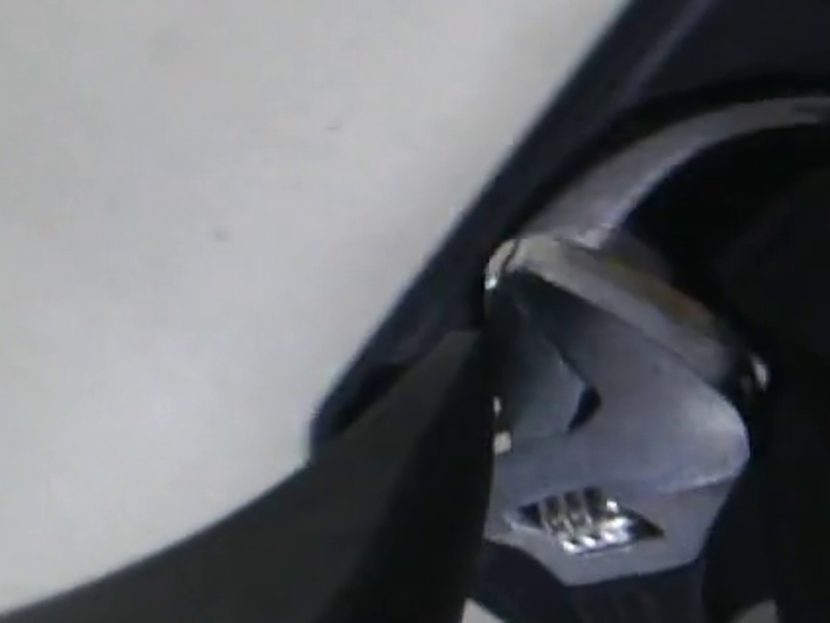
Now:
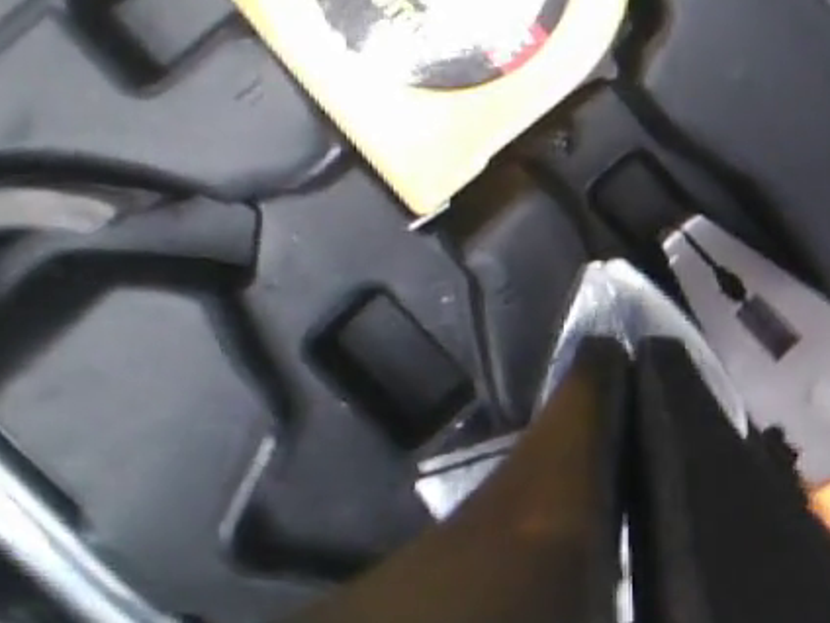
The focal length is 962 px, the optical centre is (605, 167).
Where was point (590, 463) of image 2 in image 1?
on the gripper
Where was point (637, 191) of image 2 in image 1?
out of view
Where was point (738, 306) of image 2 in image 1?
out of view
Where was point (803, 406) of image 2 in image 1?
out of view
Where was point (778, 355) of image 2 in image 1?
out of view
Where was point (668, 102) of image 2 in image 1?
out of view
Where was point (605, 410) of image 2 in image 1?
on the gripper
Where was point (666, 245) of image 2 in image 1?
out of view
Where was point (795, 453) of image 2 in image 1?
out of view
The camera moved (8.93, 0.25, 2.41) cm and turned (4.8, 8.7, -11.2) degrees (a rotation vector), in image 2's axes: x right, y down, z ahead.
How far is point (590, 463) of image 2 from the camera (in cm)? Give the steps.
Match in image 1: it moves with the camera, so can't triangulate
Depth by eye: about 8.5 cm
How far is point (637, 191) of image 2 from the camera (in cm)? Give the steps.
Match in image 1: out of view, so can't triangulate
Depth by eye: about 18.2 cm
